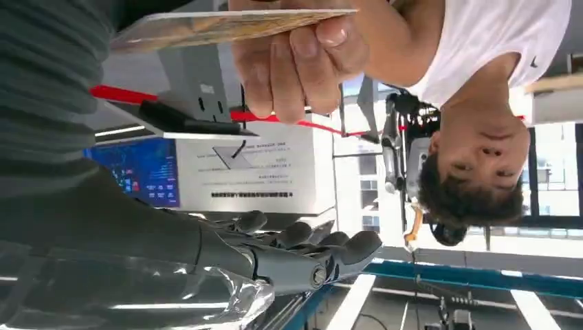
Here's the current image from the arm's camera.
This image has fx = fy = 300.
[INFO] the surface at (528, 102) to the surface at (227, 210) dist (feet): 14
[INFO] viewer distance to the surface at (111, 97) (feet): 4
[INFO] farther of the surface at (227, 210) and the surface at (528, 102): surface at (227, 210)
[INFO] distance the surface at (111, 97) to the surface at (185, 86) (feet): 1
